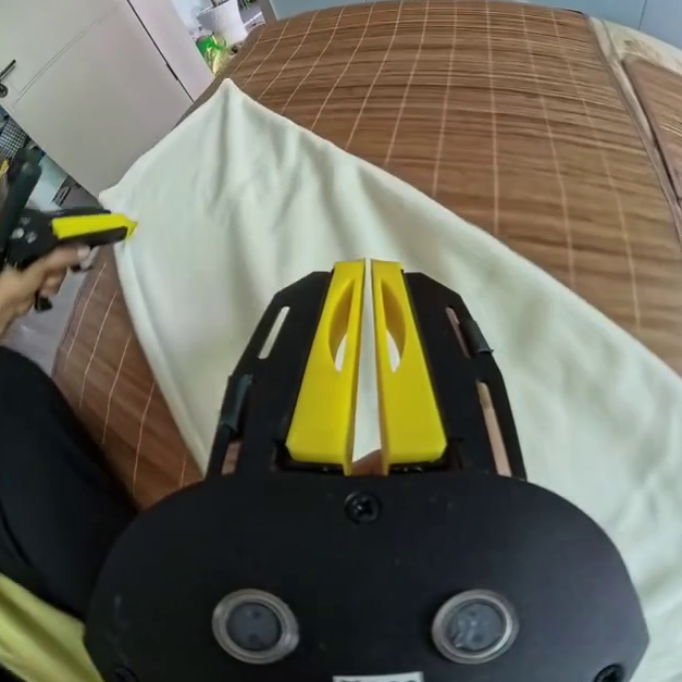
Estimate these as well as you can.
What is the distance between the camera and the spot at pixel (318, 32) (cm)? Use a full sentence.
The camera is separated from the spot at pixel (318, 32) by 34.9 centimetres.

The spot at pixel (245, 383) is less than 6 centimetres from camera, true?
Nope.

Please identify which of the spot at pixel (480, 240) and the spot at pixel (386, 164) is nearest the camera. Use a full sentence.
Looking at the spot at pixel (480, 240) and the spot at pixel (386, 164), what sits nearer the lens is the spot at pixel (480, 240).

